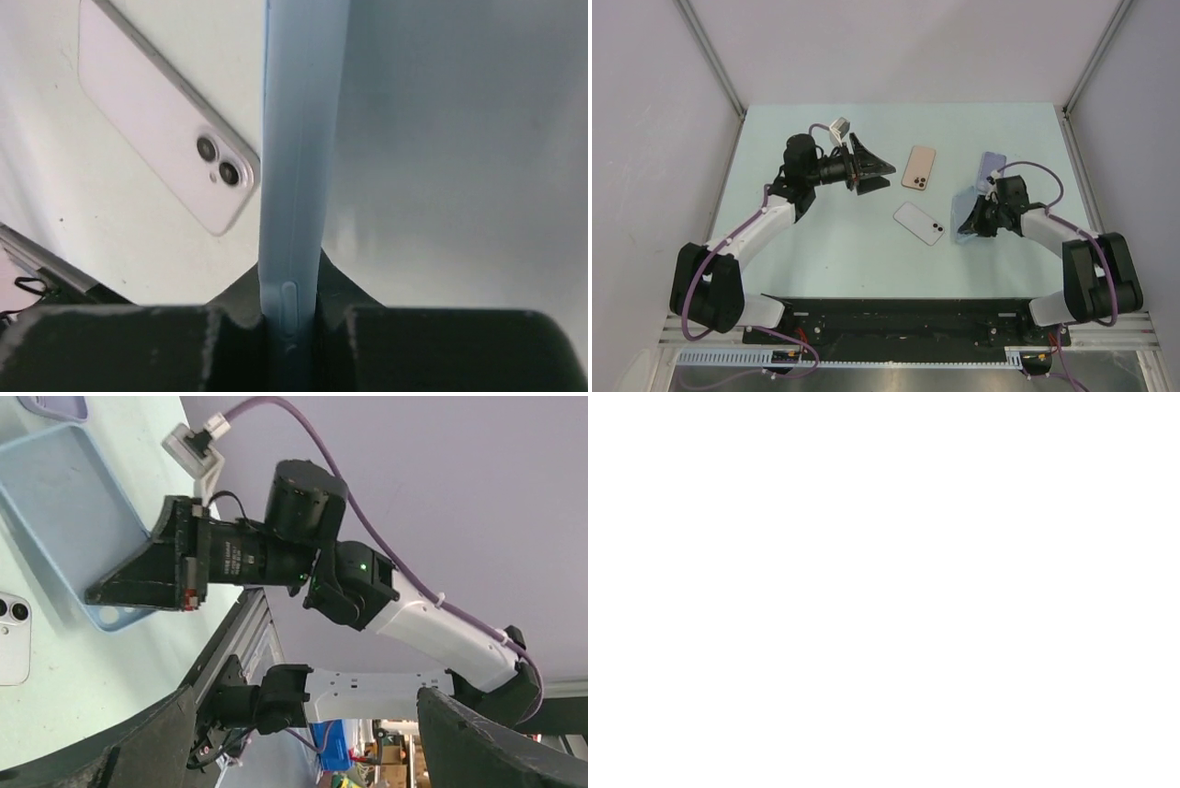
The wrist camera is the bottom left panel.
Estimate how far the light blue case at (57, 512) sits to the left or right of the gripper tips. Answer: That's 21.6 cm left.
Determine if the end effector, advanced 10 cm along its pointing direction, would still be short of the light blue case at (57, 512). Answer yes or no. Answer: yes
